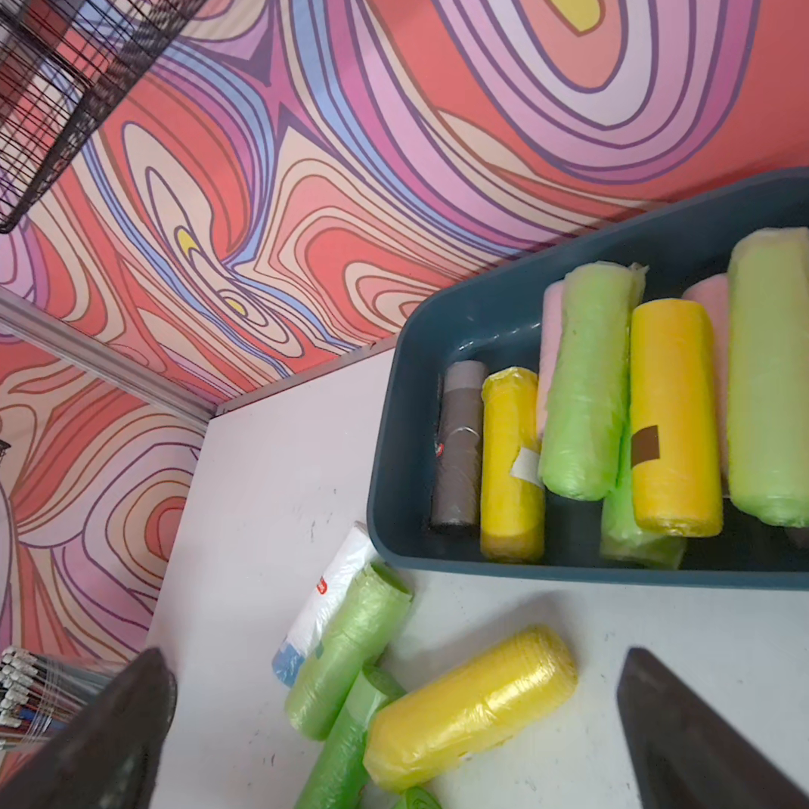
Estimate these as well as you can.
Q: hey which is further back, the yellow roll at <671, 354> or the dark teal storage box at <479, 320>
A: The dark teal storage box is further away.
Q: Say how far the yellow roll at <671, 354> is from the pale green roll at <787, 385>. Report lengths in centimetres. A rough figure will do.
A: Estimated: 6 cm.
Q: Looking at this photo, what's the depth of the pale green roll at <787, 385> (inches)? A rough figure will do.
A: Looks like 10 in.
